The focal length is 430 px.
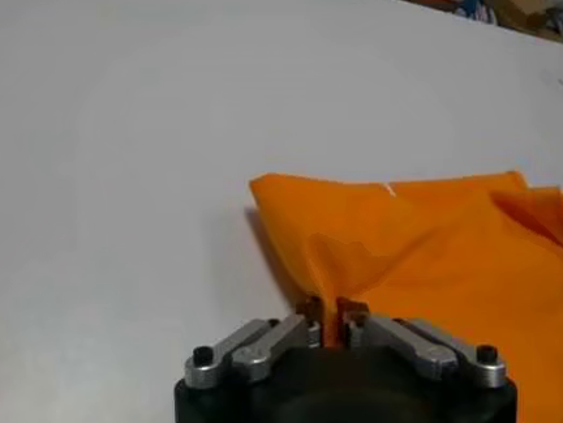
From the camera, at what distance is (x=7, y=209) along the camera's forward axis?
8.76 inches

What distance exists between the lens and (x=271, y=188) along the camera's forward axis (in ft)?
0.832

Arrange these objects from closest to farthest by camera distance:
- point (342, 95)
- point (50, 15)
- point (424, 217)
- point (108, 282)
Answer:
point (108, 282) → point (424, 217) → point (50, 15) → point (342, 95)

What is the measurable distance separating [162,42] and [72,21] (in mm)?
66

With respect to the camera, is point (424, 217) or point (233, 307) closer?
point (233, 307)

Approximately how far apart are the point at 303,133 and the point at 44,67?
18.4cm

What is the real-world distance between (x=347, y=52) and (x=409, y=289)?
11.33 inches

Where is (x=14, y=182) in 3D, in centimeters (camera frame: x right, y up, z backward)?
(-14.0, 1.6, -23.4)

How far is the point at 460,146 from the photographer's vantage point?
0.404m

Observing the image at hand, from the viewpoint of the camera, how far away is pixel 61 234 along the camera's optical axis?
0.223 m

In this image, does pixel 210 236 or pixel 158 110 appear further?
pixel 158 110

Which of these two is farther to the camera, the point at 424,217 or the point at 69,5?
the point at 69,5

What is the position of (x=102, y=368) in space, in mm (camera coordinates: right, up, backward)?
(-77, -67, -189)

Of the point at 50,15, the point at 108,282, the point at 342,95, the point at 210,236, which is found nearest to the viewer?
the point at 108,282

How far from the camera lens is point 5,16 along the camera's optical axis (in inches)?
12.42

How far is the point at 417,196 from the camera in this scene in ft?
1.008

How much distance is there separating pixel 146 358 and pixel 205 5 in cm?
34.5

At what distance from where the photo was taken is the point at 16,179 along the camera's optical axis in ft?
0.770

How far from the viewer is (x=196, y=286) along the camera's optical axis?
227 millimetres

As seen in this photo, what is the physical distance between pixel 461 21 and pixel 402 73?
280 millimetres

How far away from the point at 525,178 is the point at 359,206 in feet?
0.757

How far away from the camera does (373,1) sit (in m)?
0.575

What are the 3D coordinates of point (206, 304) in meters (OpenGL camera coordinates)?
(-0.038, -0.048, -0.222)
